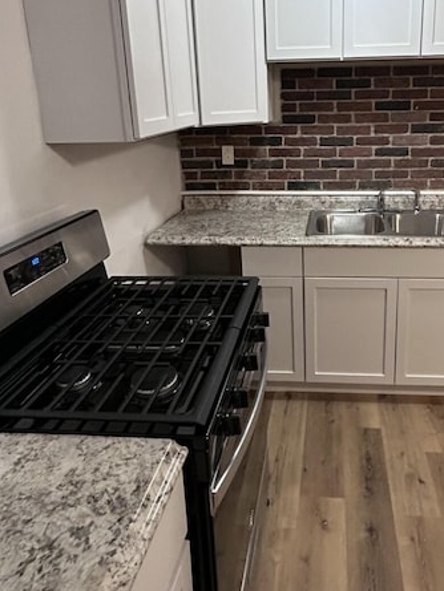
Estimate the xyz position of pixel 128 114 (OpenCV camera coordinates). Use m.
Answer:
(-0.28, -0.56, 1.45)

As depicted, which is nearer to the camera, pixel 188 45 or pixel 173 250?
pixel 188 45

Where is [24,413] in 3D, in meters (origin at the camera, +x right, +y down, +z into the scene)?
(-0.39, 0.22, 1.09)

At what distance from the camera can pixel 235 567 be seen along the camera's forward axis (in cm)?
136

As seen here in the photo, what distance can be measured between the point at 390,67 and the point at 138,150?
1420 millimetres

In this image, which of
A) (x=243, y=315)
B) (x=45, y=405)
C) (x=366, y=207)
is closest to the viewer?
(x=45, y=405)

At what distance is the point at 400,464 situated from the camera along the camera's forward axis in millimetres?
2083

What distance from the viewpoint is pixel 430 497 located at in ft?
6.30

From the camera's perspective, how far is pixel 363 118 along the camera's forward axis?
2.49m

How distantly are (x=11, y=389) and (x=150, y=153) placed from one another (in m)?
1.49

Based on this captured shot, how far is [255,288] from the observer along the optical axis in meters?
1.61

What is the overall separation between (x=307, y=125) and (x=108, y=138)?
1454 mm

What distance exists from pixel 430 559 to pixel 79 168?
1.79 metres

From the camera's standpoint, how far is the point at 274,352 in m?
2.49

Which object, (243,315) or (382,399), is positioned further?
(382,399)

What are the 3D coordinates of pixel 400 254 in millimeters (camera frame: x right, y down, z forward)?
(831, -195, 2125)

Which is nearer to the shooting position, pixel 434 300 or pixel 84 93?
pixel 84 93

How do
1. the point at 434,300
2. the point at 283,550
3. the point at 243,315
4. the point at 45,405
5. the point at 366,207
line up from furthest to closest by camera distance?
the point at 366,207
the point at 434,300
the point at 283,550
the point at 243,315
the point at 45,405

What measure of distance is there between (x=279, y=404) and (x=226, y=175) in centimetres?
130

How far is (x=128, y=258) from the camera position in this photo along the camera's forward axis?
2.20 metres

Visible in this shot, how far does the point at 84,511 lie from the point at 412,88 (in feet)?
8.07

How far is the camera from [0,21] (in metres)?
1.29

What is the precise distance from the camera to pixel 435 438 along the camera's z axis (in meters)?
2.20
